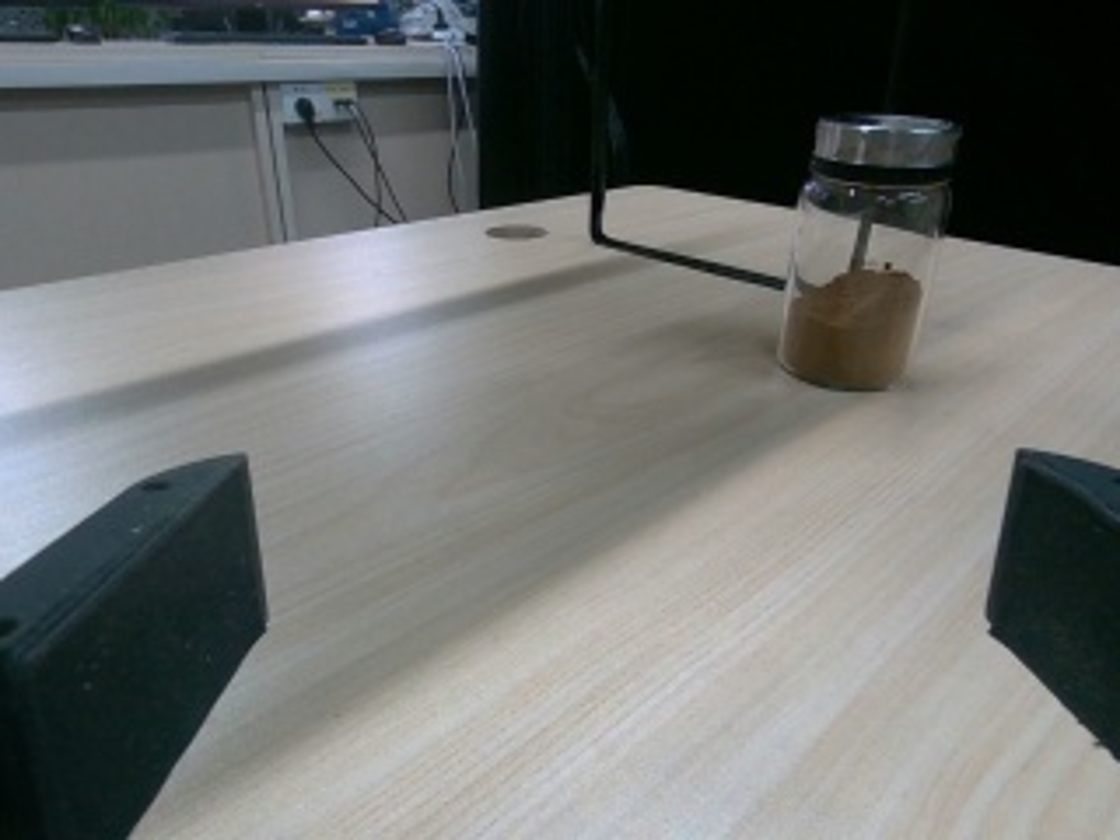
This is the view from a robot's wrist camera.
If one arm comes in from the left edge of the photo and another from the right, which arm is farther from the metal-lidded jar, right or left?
left
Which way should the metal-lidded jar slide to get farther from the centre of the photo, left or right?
right
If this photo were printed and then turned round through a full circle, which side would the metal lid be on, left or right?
right
